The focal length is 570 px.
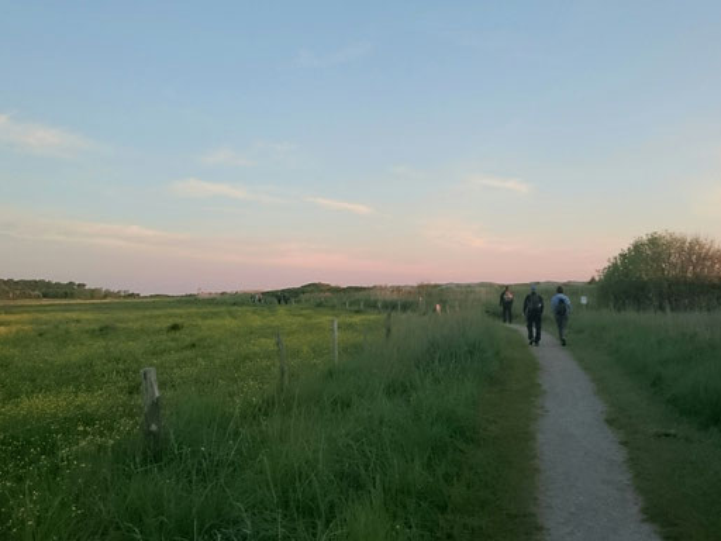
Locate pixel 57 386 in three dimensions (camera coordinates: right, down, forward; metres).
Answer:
(-6.84, 2.63, 13.26)

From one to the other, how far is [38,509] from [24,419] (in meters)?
4.88

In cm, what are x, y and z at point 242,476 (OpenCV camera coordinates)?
(-115, 203, 568)

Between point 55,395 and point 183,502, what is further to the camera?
point 55,395

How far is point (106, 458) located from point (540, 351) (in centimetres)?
1434

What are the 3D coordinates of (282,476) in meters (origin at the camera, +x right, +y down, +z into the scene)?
(-0.77, 2.05, 5.70)

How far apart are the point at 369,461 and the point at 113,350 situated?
16.8m

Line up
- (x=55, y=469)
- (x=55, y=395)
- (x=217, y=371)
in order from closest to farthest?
(x=55, y=469) → (x=55, y=395) → (x=217, y=371)

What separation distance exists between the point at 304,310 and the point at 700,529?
4855 cm

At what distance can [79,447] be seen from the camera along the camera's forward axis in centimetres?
650

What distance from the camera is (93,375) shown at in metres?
14.9

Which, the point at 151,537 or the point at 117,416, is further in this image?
the point at 117,416

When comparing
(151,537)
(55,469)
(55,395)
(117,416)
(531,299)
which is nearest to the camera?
(151,537)

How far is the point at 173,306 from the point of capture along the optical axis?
7680 centimetres

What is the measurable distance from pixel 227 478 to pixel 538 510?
312 centimetres

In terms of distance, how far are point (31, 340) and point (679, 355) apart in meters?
26.0

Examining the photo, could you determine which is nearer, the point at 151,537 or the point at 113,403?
the point at 151,537

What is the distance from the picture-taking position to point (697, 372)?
1007 centimetres

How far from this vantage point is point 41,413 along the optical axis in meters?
9.41

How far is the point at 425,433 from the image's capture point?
23.3 feet

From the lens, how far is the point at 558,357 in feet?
54.3

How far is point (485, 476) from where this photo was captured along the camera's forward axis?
253 inches

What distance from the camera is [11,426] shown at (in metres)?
8.51
